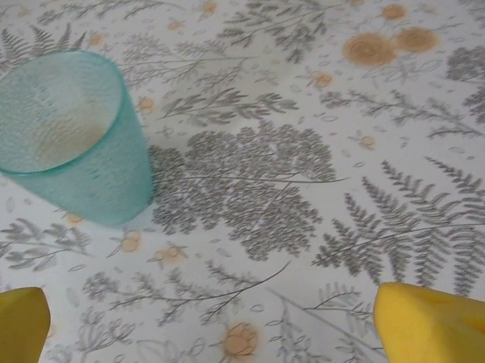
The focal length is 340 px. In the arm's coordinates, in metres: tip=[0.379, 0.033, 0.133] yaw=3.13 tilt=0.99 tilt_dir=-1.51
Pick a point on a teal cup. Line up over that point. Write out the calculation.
Teal cup: pixel (58, 128)
Spot straight below the gripper: (235, 341)
Error right in the picture ≈ -0.103 m
Error up in the picture ≈ 0.120 m
Picture right, in the arm's axes = (cos(yaw), sin(yaw)) = (cos(3.13), sin(3.13)) = (-1.000, 0.012)
Picture up, in the arm's axes = (-sin(yaw), cos(yaw)) = (-0.012, -1.000)
Move = error right × picture right + error up × picture up = -0.103 × (-1.000, 0.012) + 0.120 × (-0.012, -1.000) = (0.102, -0.121) m
Target = tip + move = (0.379, 0.033) + (0.102, -0.121) = (0.481, -0.088) m
Length of the move = √(0.102² + (-0.121)²) = 0.158 m
Lined up already (within 0.02 m)? 0.158 ≥ 0.02, so no
